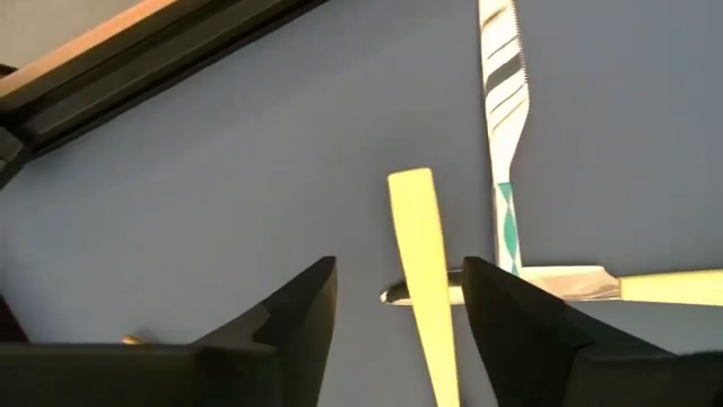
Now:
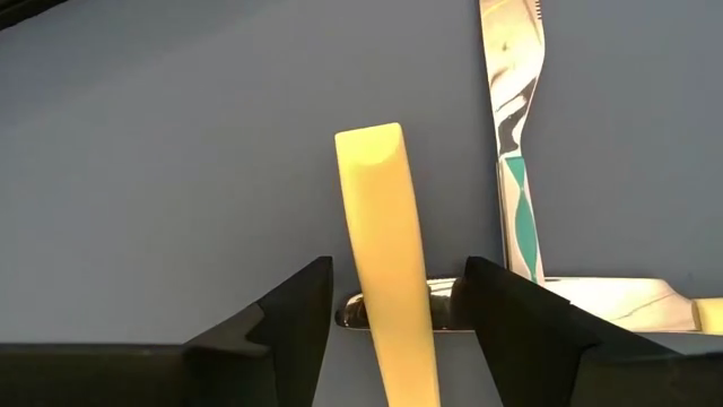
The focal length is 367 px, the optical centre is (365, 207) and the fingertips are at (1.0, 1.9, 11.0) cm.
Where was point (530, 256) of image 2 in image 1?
[513, 251]
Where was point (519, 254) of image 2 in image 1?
[505, 251]
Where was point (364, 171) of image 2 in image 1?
[407, 203]
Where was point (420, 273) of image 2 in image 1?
[444, 270]
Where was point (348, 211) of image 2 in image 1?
[397, 229]
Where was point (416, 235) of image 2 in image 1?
[441, 244]
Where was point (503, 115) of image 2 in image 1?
[497, 155]
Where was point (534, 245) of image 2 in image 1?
[516, 245]
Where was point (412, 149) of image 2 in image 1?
[438, 183]
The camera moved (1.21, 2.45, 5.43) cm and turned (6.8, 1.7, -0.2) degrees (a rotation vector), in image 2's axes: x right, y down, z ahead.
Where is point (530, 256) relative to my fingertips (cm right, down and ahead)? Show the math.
Same point in image 1: (513, 251)
Lens distortion: small
Corrected for the turn = (513, 251) rotated by (-6.8, -1.7, 0.2) degrees = (503, 296)
Shift in y = 296 - 256 = 40 px
Pixels from centre = 296 - 207 = 89 px
Depth = (focal length × move down - pixels from centre × move ahead) / shift = (367 × 2.45 - 89 × 5.43) / 40 = (899.15 - 483.27) / 40 = 415.88 / 40 = 10.4 cm
Right of the camera = (x - centre x) × depth / focal length = (530 - 365) × 10.4 / 367 = 4.7 cm
Down from the camera = (y - centre y) × depth / focal length = (256 - 207) × 10.4 / 367 = 1.4 cm
Offset = (right, down, depth) - fingertips = (4.7, 1.4, 10.4) - (1.0, 1.9, 11.0) = (3.7, -0.5, -0.6) cm
If I closed now, would that point be between the fingertips? maybe
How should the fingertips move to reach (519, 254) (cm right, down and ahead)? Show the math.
Same point in image 1: (505, 251)
Lens distortion: small
Corrected for the turn = (505, 251) rotated by (-6.8, -1.7, 0.2) degrees = (495, 296)
Shift in y = 296 - 254 = 42 px
Pixels from centre = 296 - 207 = 89 px
Depth = (focal length × move down - pixels from centre × move ahead) / shift = (367 × 2.45 - 89 × 5.43) / 42 = (899.15 - 483.27) / 42 = 415.88 / 42 = 9.9 cm
Right of the camera = (x - centre x) × depth / focal length = (519 - 365) × 9.9 / 367 = 4.2 cm
Down from the camera = (y - centre y) × depth / focal length = (254 - 207) × 9.9 / 367 = 1.3 cm
Offset = (right, down, depth) - fingertips = (4.2, 1.3, 9.9) - (1.0, 1.9, 11.0) = (3.2, -0.6, -1.1) cm
If I closed now, would that point be between the fingertips? maybe
